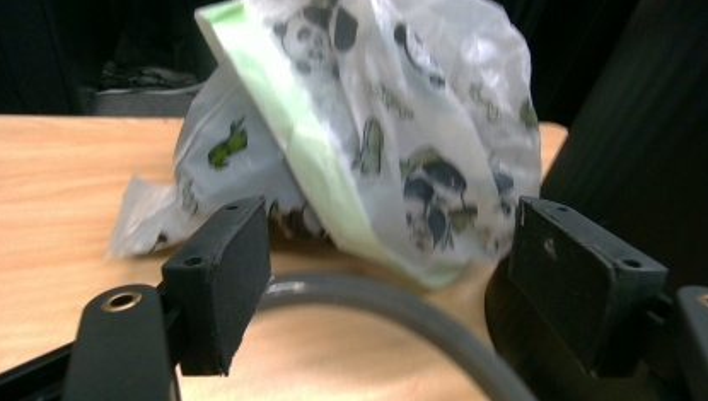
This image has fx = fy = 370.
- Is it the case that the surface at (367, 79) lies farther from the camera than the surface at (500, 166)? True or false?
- False.
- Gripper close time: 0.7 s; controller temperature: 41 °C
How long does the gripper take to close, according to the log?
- The gripper takes 0.7 s to close.
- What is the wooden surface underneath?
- The wooden surface is under a crumpled, printed plastic bag.
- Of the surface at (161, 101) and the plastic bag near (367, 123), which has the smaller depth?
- The plastic bag near (367, 123).
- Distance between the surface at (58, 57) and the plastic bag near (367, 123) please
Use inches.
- 52.8 inches.
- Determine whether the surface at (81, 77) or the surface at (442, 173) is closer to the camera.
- The surface at (442, 173).
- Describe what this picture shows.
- A robot gripper's two black jaws are in front of a crumpled, whitish plastic bag printed with pandas and with a light green strip, on a light wooden surface with a curved grey tube-like object in the foreground.
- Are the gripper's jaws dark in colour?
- Yes, the gripper's jaws are black.
